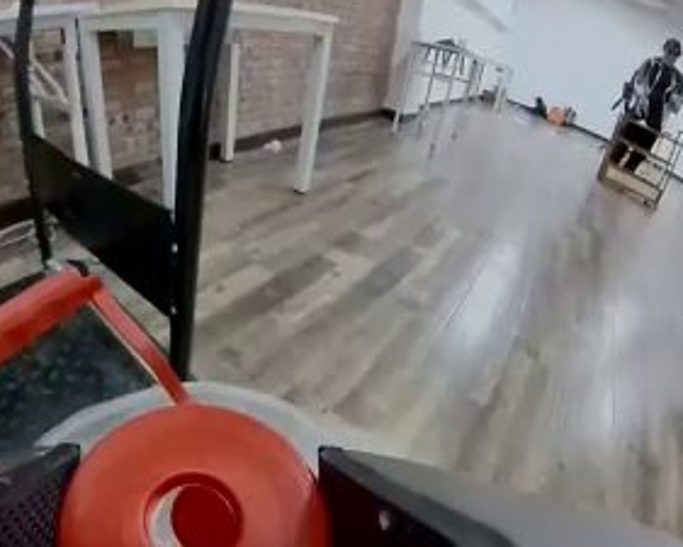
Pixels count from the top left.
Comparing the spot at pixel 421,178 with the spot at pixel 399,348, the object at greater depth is the spot at pixel 421,178.
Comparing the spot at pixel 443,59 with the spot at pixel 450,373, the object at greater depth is the spot at pixel 443,59.
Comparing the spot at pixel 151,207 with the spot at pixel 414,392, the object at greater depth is the spot at pixel 414,392.
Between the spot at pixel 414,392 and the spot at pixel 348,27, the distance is 2458 millimeters.
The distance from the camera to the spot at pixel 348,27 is 2392 millimeters.
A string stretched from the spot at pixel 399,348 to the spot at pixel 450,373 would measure 149 millimeters.
